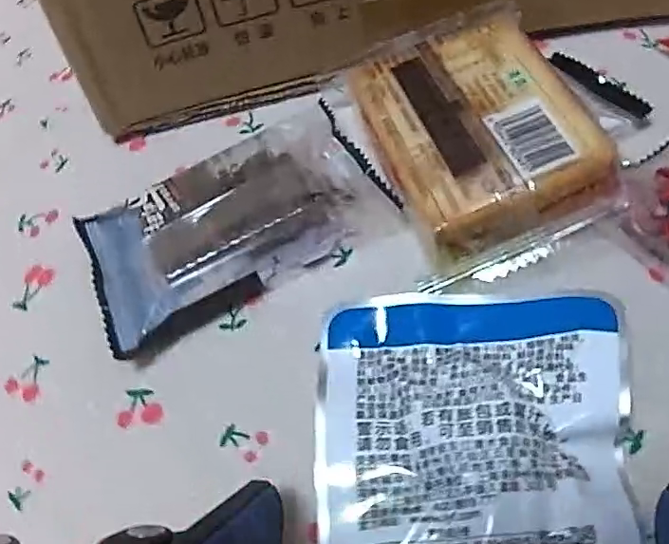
- Give me the range from the camera to the surface at (271, 521). (Unit: m) Number only.
= 0.139
- is the surface at (652, 196) closer than 0.3 m to the camera
= Yes
- I need to know which is nearer the camera, the surface at (15, 106) or the surface at (471, 453).
= surface at (471, 453)
